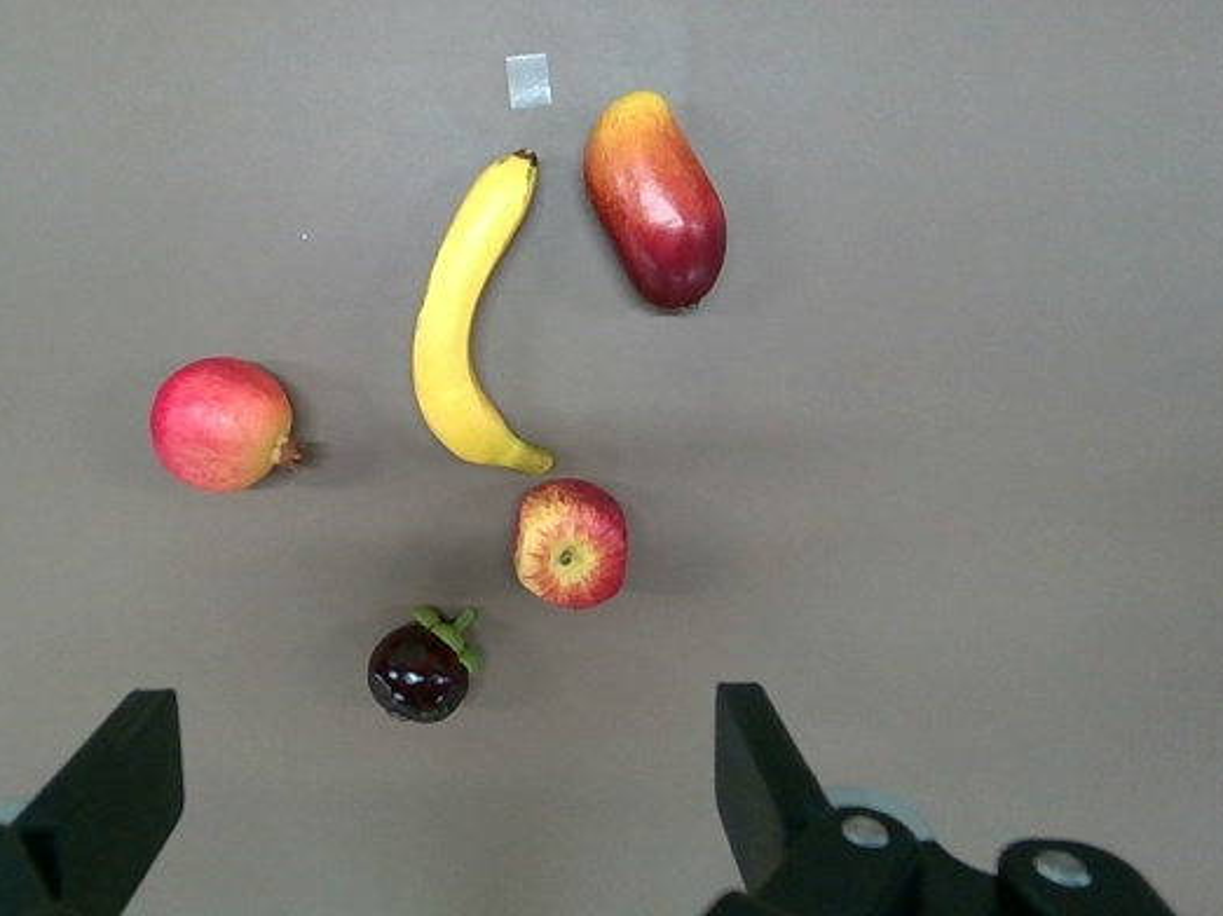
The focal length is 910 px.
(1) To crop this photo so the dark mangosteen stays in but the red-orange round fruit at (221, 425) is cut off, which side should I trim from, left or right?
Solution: Left
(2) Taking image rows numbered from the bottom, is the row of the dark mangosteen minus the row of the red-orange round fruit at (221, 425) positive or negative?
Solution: Negative
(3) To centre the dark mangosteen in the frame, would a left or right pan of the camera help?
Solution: Left
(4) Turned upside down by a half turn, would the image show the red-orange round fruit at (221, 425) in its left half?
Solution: No
